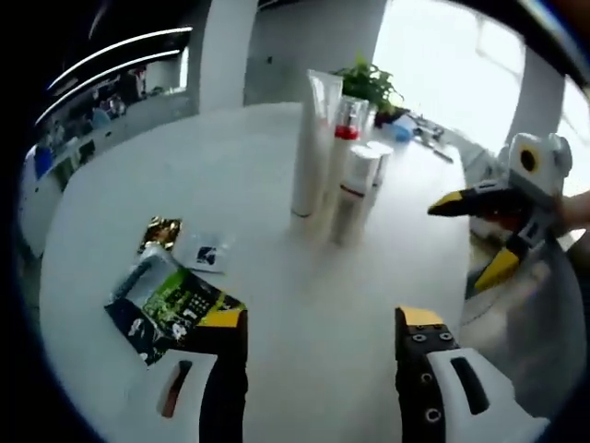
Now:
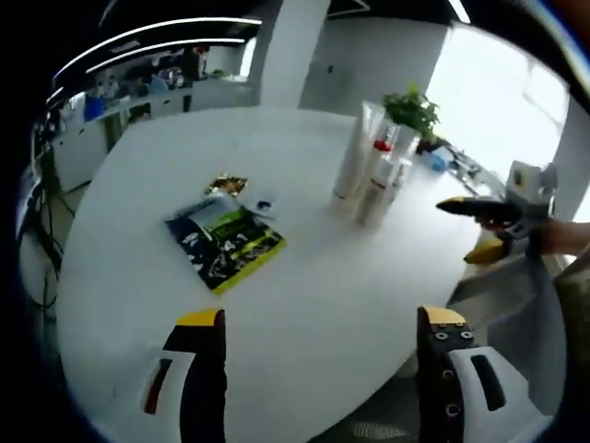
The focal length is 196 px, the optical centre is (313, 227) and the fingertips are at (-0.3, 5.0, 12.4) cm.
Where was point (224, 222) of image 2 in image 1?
[164, 295]
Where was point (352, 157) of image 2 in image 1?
[308, 157]
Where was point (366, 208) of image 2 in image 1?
[341, 223]
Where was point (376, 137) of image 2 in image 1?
[337, 121]
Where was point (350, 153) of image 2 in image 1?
[304, 153]
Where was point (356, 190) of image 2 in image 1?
[322, 198]
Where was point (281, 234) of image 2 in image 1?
[236, 297]
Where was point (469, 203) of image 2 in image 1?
[469, 198]
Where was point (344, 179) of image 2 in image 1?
[303, 191]
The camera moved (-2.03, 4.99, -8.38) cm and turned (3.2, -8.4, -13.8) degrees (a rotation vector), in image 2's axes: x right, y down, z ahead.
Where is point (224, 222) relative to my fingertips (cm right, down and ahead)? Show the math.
Match in image 1: (164, 295)
Lens distortion: too large to triangulate
Depth ≈ 25.2 cm
Right of the camera ≈ -12.5 cm
Down from the camera ≈ -0.7 cm
From the fingertips = (right, down, depth) − fingertips = (-12.5, -0.7, 25.2) − (-0.3, 5.0, 12.4) = (-12.2, -5.7, 12.8) cm
Between the fingers? no
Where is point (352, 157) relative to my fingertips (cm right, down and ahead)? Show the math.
Match in image 1: (308, 157)
Lens distortion: too large to triangulate
Depth ≈ 26.5 cm
Right of the camera ≈ 5.5 cm
Down from the camera ≈ -10.0 cm
From the fingertips = (right, down, depth) − fingertips = (5.5, -10.0, 26.5) − (-0.3, 5.0, 12.4) = (5.8, -15.0, 14.1) cm
Between the fingers? no
